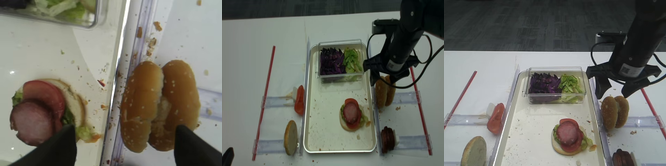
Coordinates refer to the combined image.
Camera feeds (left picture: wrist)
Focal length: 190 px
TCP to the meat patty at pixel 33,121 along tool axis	8.7 centimeters
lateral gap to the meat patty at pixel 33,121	left: 10.3 centimeters
